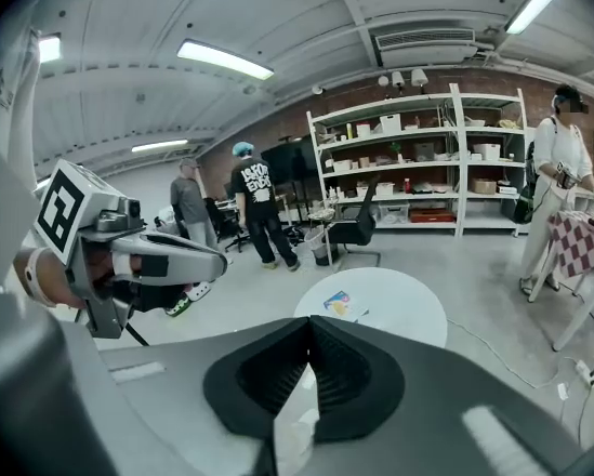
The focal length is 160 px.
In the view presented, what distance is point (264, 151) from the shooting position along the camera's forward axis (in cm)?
314.5

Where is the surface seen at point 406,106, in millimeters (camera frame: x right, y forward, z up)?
(1530, 1665, 1918)

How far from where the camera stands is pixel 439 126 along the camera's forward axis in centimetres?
144.0

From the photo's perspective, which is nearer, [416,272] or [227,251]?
[416,272]

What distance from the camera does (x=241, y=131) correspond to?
376.3 centimetres

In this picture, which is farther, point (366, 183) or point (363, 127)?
point (366, 183)

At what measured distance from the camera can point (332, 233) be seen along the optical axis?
5.439ft

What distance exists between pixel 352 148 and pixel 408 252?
6.638 ft

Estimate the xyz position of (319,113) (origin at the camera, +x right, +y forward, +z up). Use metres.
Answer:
(0.391, 2.666, 2.402)

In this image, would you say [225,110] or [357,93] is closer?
[357,93]

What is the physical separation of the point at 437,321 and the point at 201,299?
96.25 inches

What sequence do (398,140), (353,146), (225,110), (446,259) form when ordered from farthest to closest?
(225,110), (353,146), (398,140), (446,259)

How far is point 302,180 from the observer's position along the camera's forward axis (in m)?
3.026

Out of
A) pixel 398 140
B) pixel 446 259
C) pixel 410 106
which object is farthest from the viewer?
pixel 398 140

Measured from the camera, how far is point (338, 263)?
199.8 centimetres

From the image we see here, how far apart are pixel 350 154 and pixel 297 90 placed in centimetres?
174.3

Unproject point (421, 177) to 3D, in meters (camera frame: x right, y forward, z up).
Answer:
(2.061, 2.195, 1.018)

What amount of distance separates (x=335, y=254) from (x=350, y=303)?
1577 millimetres

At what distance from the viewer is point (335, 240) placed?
1.666 metres

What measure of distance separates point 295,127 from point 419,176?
8.439 ft

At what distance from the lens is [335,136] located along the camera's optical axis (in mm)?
2282

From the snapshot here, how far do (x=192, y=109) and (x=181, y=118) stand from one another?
0.386 m

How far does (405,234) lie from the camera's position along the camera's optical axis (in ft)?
7.217
